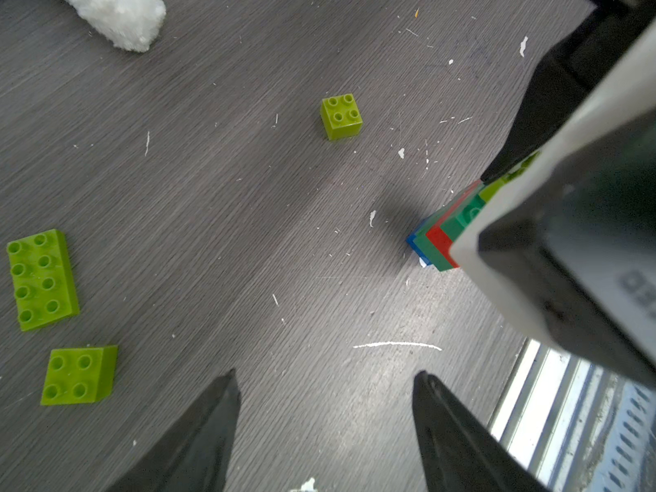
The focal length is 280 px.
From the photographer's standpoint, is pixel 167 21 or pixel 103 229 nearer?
pixel 103 229

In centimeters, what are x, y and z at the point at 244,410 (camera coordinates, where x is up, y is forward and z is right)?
(-11.5, 20.8, -6.2)

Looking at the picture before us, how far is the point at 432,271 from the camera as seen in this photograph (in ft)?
0.843

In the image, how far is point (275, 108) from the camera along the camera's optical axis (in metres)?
0.266

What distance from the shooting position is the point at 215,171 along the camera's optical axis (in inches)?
9.54

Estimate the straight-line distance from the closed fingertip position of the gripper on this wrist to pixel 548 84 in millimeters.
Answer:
132

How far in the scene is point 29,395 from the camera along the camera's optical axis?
0.187m

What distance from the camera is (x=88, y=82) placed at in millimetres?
240

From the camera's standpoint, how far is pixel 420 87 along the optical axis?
0.302 metres

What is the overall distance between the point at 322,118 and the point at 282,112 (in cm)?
4.1

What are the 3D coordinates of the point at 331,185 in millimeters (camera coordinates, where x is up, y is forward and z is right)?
(54, 258, 4)

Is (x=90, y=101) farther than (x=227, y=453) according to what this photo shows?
Yes

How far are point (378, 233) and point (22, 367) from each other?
285 millimetres

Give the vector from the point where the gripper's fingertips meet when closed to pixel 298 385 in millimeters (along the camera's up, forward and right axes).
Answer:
(-54, 121, -21)

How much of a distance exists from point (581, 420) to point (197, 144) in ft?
1.344

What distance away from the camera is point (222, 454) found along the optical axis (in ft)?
0.293

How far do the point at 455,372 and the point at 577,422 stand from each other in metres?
0.116

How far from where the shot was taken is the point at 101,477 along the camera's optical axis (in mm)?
185

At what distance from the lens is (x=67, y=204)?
0.707 ft

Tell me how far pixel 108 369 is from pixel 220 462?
157mm

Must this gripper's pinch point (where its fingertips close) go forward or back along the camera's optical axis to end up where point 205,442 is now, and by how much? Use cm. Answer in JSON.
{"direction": "back", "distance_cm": 1.8}

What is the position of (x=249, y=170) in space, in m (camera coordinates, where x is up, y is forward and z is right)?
(0.065, 0.248, -0.072)

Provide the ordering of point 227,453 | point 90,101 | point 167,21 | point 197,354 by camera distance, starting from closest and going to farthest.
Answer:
point 227,453, point 197,354, point 90,101, point 167,21

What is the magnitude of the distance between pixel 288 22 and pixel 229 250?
0.800ft

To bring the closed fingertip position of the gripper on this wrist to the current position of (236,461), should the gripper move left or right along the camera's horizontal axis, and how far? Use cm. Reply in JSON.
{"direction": "left", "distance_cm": 6.4}

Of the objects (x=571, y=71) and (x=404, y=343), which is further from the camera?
(x=404, y=343)

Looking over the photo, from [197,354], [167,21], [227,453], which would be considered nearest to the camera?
[227,453]
